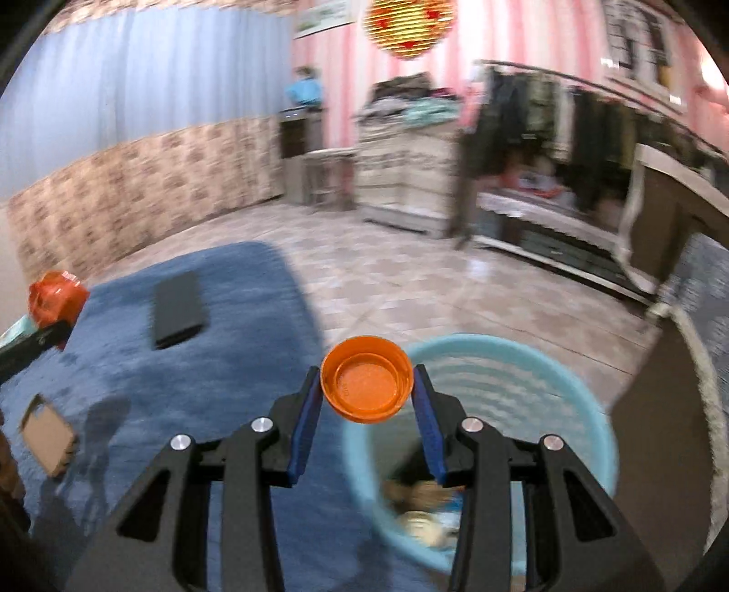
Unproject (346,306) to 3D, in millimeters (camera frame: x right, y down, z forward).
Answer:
(-87, 31, 1240)

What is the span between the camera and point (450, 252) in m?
1.789

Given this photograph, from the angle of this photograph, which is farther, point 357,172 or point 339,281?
point 357,172

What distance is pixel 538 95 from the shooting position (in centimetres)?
100.4

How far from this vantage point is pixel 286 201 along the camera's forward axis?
2.838m

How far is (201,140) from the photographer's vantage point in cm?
195.7

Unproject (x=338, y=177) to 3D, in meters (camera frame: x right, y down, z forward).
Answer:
(-0.261, -1.177, 2.530)

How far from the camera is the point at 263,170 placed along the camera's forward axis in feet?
8.656

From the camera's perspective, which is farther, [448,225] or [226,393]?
[448,225]

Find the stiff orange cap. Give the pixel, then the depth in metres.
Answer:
[367, 385], 0.124 metres

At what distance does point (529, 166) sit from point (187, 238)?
2813mm

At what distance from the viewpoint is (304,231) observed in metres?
2.054

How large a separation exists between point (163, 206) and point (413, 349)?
2652mm

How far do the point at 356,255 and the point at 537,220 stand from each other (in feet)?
4.004

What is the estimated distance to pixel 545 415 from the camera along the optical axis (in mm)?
268

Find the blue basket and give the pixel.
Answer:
(598, 425)

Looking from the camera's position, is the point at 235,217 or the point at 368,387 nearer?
the point at 368,387

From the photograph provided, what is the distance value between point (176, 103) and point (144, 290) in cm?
243.1

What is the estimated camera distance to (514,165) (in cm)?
173.0
